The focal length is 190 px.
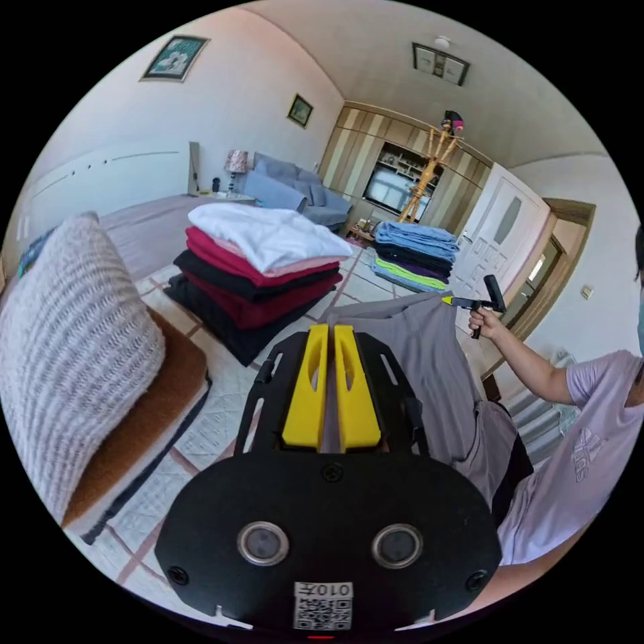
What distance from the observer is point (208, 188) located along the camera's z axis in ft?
4.714

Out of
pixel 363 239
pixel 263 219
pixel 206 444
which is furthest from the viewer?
pixel 363 239

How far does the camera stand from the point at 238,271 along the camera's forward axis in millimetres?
253

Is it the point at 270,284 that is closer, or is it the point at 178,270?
the point at 270,284

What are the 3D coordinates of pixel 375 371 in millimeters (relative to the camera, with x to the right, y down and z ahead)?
(25, 21, 87)

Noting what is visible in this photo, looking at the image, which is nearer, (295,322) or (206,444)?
(206,444)

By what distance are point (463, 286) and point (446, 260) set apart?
1.731 meters

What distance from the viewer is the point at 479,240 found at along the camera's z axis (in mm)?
1571

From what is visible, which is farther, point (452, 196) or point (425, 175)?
point (452, 196)

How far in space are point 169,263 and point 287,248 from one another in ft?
1.447

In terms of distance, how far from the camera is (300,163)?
7.858 ft

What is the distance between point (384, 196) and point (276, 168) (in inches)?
89.88

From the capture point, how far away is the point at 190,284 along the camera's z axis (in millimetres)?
326

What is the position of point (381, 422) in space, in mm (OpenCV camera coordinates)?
(22, 37, 66)

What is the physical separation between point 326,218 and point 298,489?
2759mm

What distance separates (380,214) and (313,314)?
3.523 meters

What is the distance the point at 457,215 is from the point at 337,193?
2360 millimetres

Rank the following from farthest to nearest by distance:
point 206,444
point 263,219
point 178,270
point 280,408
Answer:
1. point 178,270
2. point 263,219
3. point 206,444
4. point 280,408

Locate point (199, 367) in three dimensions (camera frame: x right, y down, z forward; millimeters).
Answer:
(-136, 42, 177)

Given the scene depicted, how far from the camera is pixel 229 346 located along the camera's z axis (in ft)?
0.953

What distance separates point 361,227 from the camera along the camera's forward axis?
7.977 feet

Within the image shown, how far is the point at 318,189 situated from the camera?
8.719 ft

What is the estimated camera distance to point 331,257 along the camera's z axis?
0.371 metres
